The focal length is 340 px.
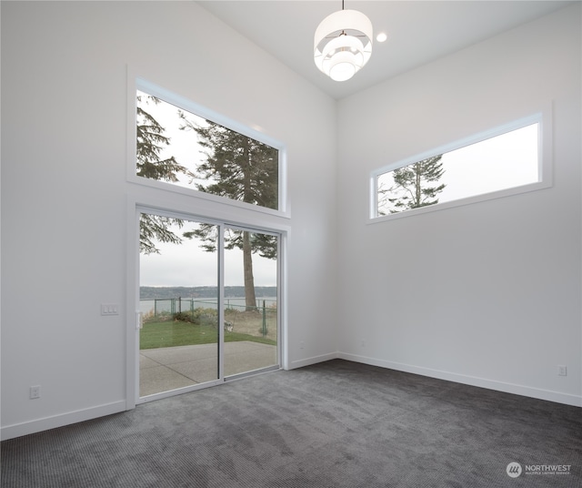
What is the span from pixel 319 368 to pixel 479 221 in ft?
10.1

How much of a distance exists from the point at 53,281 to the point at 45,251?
0.28 m

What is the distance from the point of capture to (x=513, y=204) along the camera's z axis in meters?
4.16

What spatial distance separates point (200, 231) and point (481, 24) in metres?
4.44

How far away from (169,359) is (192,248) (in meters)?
1.34

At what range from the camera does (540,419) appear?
3.25 meters

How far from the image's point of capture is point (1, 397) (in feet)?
8.98

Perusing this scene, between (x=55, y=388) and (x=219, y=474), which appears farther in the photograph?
(x=55, y=388)

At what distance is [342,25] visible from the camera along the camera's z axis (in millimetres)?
2889

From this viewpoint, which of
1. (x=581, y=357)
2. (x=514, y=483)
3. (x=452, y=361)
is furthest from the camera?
(x=452, y=361)

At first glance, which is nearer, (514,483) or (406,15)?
(514,483)

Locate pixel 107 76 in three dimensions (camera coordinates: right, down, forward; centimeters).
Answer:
(-188, -172, 347)

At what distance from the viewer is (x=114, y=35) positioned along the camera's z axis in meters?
3.54

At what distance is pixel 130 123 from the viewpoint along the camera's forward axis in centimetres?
362

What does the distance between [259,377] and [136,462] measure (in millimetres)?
2307

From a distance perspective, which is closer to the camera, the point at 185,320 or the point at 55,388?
the point at 55,388

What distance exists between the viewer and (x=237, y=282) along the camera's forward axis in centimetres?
472

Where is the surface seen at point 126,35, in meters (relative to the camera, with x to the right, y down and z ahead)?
(-1.76, -2.23, 3.63)

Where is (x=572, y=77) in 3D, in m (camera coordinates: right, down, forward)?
(3.21, -1.89, 3.87)

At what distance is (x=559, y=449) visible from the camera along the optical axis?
2.67m

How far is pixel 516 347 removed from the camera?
158 inches

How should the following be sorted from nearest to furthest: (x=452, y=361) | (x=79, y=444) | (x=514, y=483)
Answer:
(x=514, y=483) < (x=79, y=444) < (x=452, y=361)

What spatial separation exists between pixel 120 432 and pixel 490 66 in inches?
234
